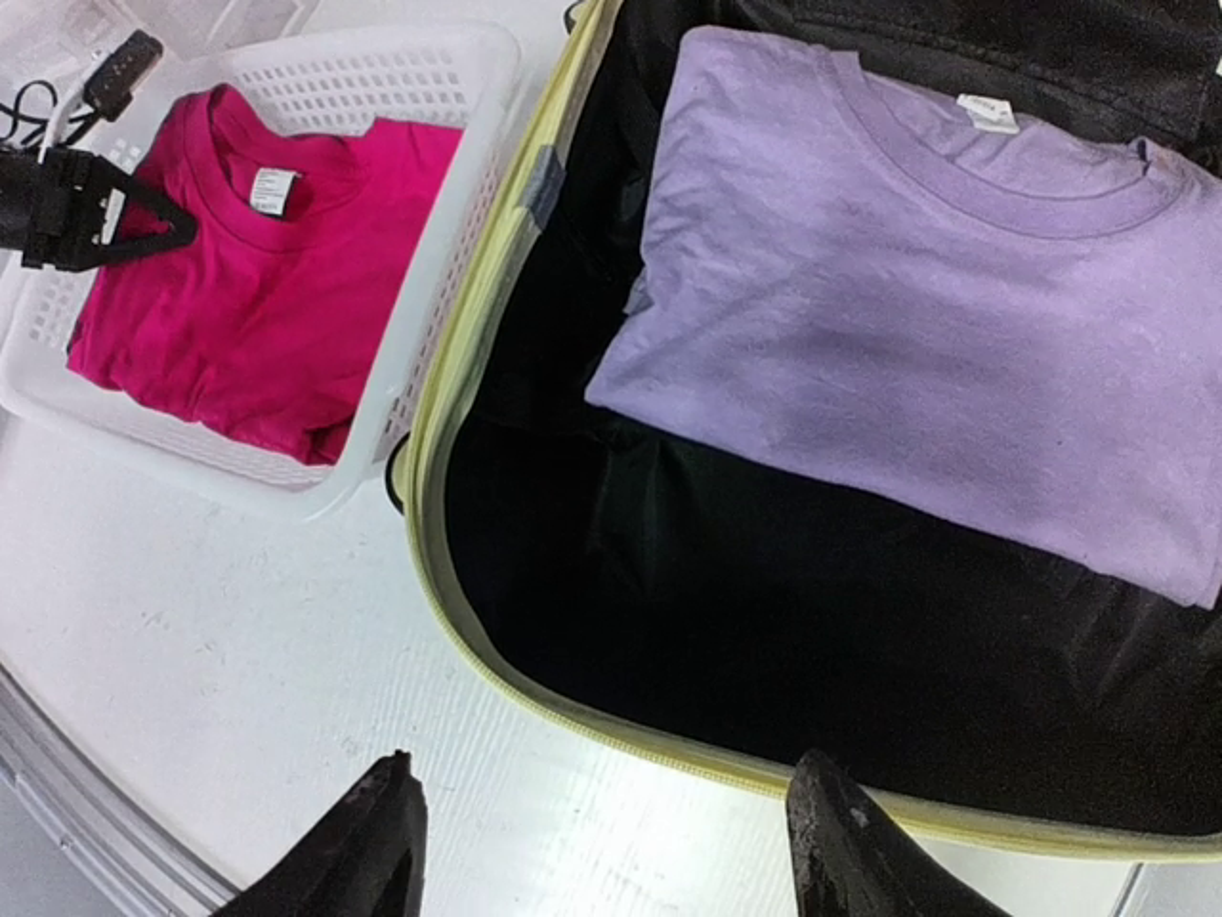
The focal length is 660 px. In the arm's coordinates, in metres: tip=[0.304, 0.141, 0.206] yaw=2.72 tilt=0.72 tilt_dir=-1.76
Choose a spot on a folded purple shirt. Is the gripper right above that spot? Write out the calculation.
Folded purple shirt: at (917, 325)
Spot straight below the gripper: (684, 683)
Offset right in the picture ≈ 0.107 m
Offset up in the picture ≈ 0.139 m
Picture right, in the arm's axes = (cos(yaw), sin(yaw)) = (cos(2.72), sin(2.72)) = (-0.912, 0.409)
Picture up, in the arm's axes = (-sin(yaw), cos(yaw)) = (-0.409, -0.912)
Move = offset right × picture right + offset up × picture up = 0.107 × (-0.912, 0.409) + 0.139 × (-0.409, -0.912) = (-0.154, -0.083) m
Target = tip + move = (0.304, 0.141) + (-0.154, -0.083) = (0.150, 0.058) m
Distance to move = √((-0.154)² + (-0.083)²) = 0.175 m
Lined up (within 0.02 m)? 0.175 ≥ 0.02, so no
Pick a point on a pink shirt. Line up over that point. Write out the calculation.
Pink shirt: at (270, 287)
Spot straight below the gripper: (684, 683)
Offset right in the picture ≈ -0.241 m
Offset up in the picture ≈ 0.223 m
Picture right, in the arm's axes = (cos(yaw), sin(yaw)) = (cos(2.72), sin(2.72)) = (-0.912, 0.409)
Picture up, in the arm's axes = (-sin(yaw), cos(yaw)) = (-0.409, -0.912)
Move = offset right × picture right + offset up × picture up = -0.241 × (-0.912, 0.409) + 0.223 × (-0.409, -0.912) = (0.129, -0.302) m
Target = tip + move = (0.304, 0.141) + (0.129, -0.302) = (0.433, -0.161) m
Distance to move = √(0.129² + (-0.302)²) = 0.328 m
Lined up before moving (within 0.02 m)? 0.328 ≥ 0.02, so no
